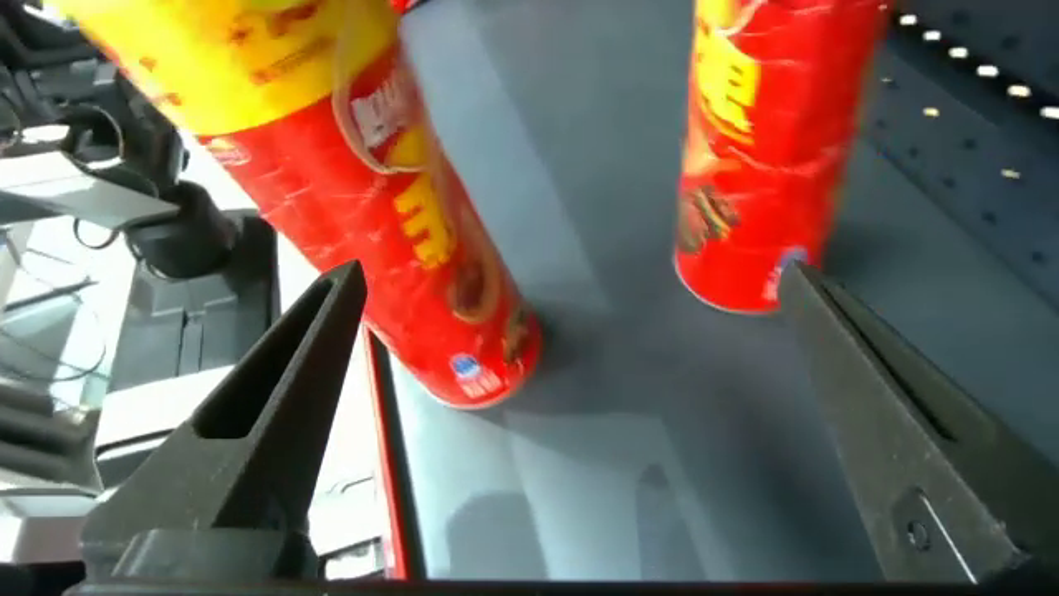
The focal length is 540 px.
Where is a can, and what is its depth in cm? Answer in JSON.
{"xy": [277, 75], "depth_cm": 13.7}
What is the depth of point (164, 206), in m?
0.484
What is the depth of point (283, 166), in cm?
15.7
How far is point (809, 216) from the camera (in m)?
0.195
